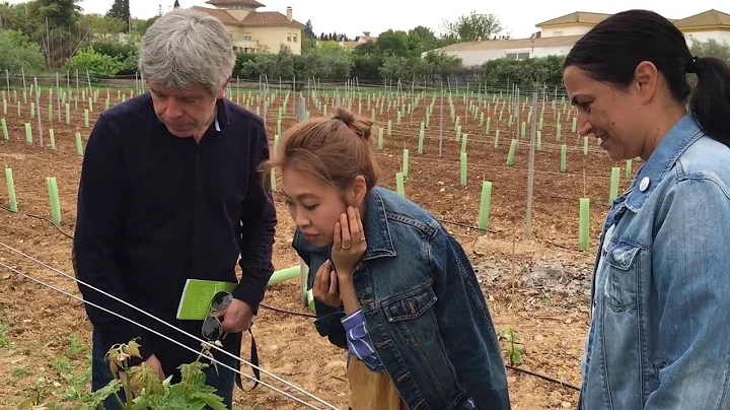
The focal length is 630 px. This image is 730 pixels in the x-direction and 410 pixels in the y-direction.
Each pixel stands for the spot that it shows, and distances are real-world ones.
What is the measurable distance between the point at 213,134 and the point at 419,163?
25.8 feet

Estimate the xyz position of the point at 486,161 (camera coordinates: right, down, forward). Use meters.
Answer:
(1.93, -0.69, 9.96)

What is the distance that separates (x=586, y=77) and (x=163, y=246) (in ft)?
3.67

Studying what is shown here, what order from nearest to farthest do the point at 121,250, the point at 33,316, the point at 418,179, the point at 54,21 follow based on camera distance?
the point at 121,250 < the point at 33,316 < the point at 418,179 < the point at 54,21

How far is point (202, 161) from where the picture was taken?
1662mm

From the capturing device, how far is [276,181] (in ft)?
23.7

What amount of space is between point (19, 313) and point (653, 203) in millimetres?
3888

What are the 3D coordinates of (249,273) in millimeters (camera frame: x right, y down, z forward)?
(-338, 201, 1836)

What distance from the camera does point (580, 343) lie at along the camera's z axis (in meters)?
3.51

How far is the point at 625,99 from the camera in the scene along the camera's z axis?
3.50 ft

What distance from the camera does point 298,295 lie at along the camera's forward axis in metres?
4.26

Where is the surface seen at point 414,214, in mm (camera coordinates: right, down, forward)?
(107, 21, 1363)

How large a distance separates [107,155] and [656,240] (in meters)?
1.23

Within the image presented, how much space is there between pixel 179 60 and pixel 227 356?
0.90 m

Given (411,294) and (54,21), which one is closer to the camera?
(411,294)

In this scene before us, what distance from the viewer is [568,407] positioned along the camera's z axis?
2.91 metres

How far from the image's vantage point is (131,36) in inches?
1495

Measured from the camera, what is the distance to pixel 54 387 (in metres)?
2.97

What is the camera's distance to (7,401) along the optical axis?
286 centimetres

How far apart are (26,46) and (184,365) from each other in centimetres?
3439

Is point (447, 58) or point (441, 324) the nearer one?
point (441, 324)

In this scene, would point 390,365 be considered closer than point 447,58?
Yes

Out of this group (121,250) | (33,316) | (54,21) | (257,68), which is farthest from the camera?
(54,21)
